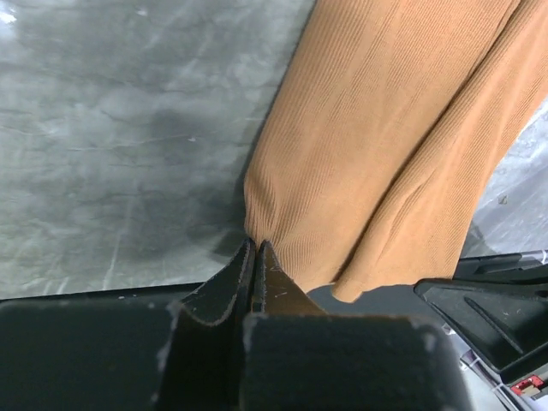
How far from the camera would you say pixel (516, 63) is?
17.4 cm
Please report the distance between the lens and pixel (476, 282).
24.5 cm
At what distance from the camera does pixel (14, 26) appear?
8.5 cm
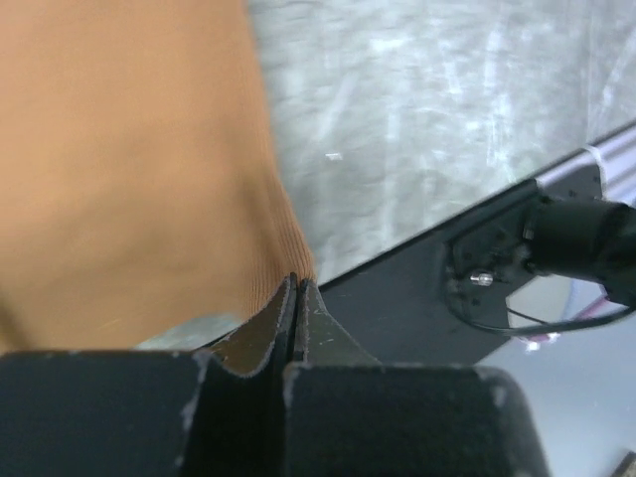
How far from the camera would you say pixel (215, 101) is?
18.4 cm
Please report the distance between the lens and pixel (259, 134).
19.2 cm
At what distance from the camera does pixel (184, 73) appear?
17.5 cm
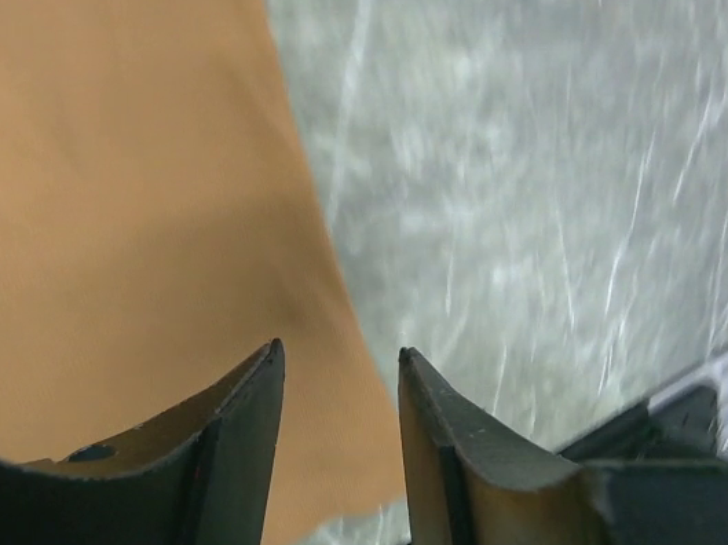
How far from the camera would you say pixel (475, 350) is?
30.7 cm
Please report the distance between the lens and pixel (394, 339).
27.7 cm
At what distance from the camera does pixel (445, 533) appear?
6.7 cm
